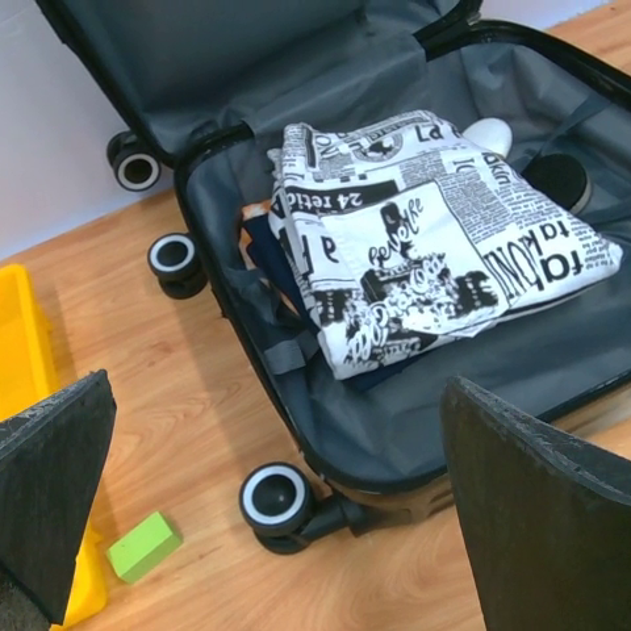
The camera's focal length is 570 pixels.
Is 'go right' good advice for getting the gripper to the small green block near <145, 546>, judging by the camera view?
no
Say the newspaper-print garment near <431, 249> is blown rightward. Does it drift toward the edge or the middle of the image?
the edge
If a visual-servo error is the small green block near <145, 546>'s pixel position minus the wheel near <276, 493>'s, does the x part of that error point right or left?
left
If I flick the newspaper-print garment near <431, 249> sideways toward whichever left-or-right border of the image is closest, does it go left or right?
right
